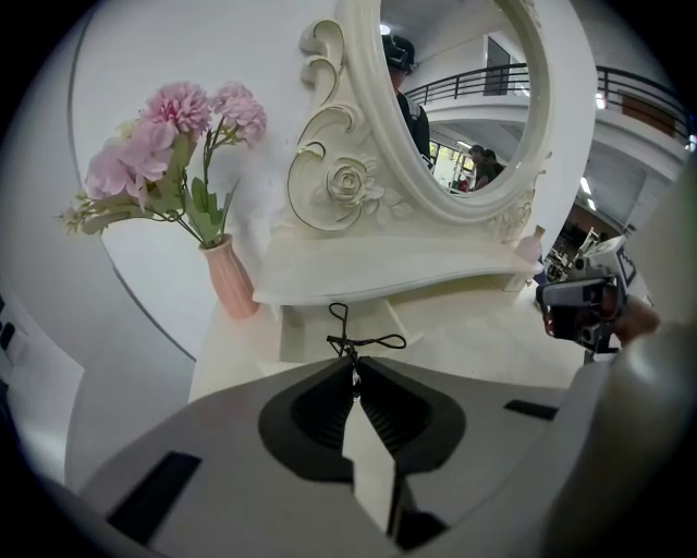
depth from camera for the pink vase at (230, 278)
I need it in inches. About 7.7 inches.
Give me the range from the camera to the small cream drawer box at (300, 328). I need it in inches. About 9.2 inches.
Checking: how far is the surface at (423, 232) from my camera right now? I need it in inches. About 12.3 inches.
